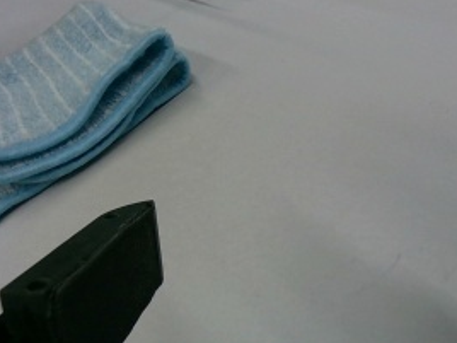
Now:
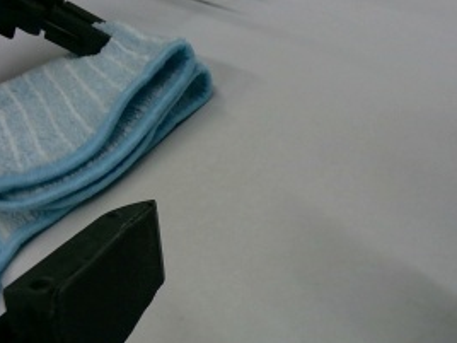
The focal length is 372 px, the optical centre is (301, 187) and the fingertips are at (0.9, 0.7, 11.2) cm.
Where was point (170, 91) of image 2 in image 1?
[150, 77]
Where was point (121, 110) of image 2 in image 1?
[101, 93]
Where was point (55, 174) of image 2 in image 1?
[35, 150]
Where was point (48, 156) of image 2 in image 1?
[30, 133]
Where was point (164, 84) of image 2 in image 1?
[144, 71]
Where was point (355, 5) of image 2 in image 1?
[332, 4]
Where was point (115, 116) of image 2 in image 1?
[95, 99]
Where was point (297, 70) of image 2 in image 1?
[272, 62]
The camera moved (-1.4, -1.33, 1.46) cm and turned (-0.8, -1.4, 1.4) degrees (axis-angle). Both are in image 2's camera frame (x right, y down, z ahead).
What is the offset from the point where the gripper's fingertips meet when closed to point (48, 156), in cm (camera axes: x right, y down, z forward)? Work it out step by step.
In image 1: (30, 133)
Lens distortion: small
Without the rotation = (30, 133) rotated by (0.8, 1.4, -1.4) degrees = (42, 135)
Shift in y = 135 - 156 = -21 px
Pixels from centre = 135 - 187 = -52 px
Depth = (focal length × move down - pixels from centre × move ahead) / shift = (372 × (-1.33) - (-52) × 1.46) / (-21) = (-494.76 - (-75.92)) / (-21) = -418.84 / (-21) = 19.9 cm
Right of the camera = (x - centre x) × depth / focal length = (48 - 301) × 19.9 / 372 = -13.5 cm
Down from the camera = (y - centre y) × depth / focal length = (156 - 187) × 19.9 / 372 = -1.7 cm
From the fingertips = (right, down, depth) - fingertips = (-13.5, -1.7, 19.9) - (0.9, 0.7, 11.2) = (-14.4, -2.4, 8.7) cm
Would closing now pinch that exact spot? no
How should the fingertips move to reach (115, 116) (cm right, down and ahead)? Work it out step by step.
In image 1: (95, 99)
Lens distortion: small, but the parallax is too slight for a reliable depth
Depth by eye ≈ 19.9 cm
Right of the camera = (x - centre x) × depth / focal length = (115 - 301) × 19.9 / 372 = -9.9 cm
Down from the camera = (y - centre y) × depth / focal length = (116 - 187) × 19.9 / 372 = -3.8 cm
From the fingertips = (right, down, depth) - fingertips = (-9.9, -3.8, 19.9) - (0.9, 0.7, 11.2) = (-10.8, -4.5, 8.7) cm
Would closing now pinch that exact spot? no
